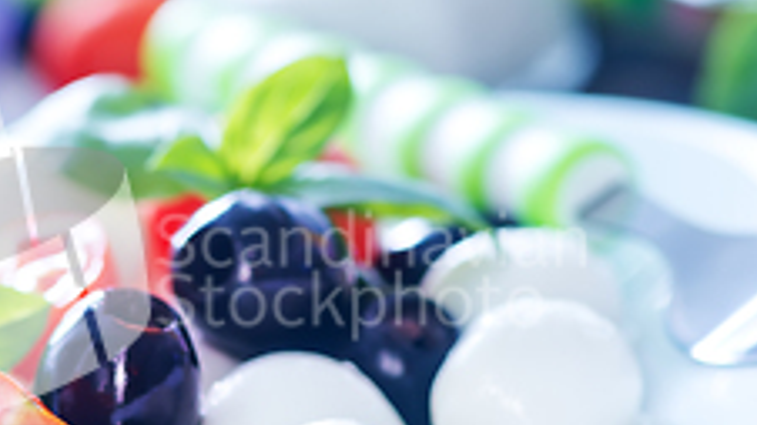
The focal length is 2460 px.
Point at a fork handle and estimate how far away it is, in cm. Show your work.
Pixel: (390, 112)
Edge pixels: (149, 28), (628, 182)
Apparent size = sqrt((628 - 149)**2 + (182 - 28)**2) = 503 px
Real size ~ 7.9 cm
Distance from the camera = focal length * real size / apparent size = 2460 * 7.9 / 503 = 38.6 cm
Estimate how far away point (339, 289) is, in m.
0.32
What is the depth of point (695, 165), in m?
0.37
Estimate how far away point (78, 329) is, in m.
0.30
